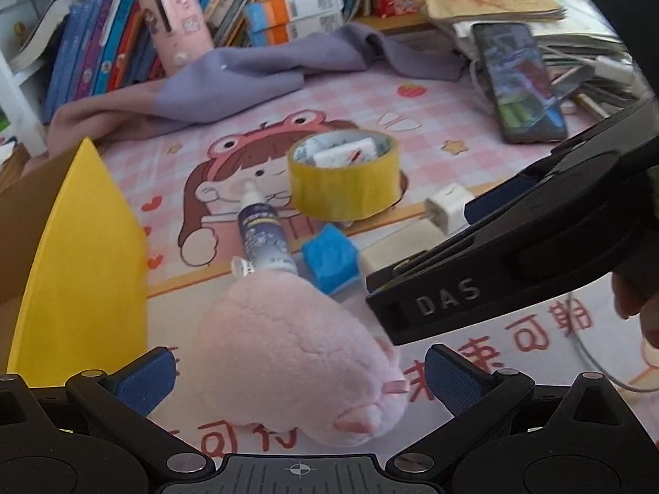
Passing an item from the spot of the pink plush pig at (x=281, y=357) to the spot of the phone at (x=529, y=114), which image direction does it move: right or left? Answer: Right.
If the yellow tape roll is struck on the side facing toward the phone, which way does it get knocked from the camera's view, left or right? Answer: Left.
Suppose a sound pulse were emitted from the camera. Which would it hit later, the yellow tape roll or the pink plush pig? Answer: The yellow tape roll.
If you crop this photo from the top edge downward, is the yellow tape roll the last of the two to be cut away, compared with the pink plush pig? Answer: No.
